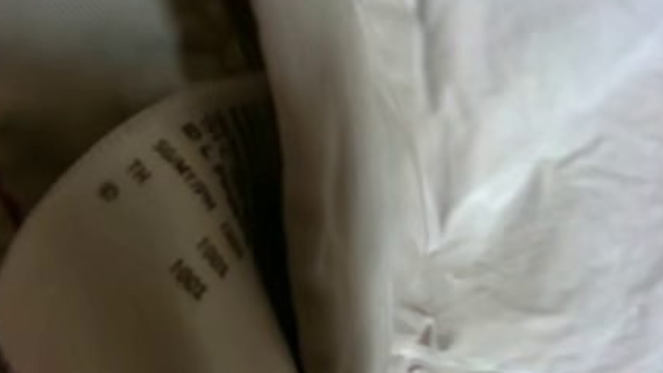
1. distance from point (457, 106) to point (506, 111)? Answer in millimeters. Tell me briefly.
approx 26 millimetres
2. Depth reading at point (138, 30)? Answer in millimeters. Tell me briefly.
Somewhere near 191 millimetres.
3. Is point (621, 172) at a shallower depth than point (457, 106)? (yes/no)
No.
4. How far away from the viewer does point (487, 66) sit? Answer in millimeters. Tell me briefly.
Looks like 239 millimetres.
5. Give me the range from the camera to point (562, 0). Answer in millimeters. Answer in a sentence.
Its depth is about 248 millimetres.
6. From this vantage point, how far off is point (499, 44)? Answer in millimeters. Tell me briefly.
Somewhere near 241 millimetres.
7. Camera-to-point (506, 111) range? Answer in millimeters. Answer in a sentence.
It's roughly 245 millimetres from the lens.
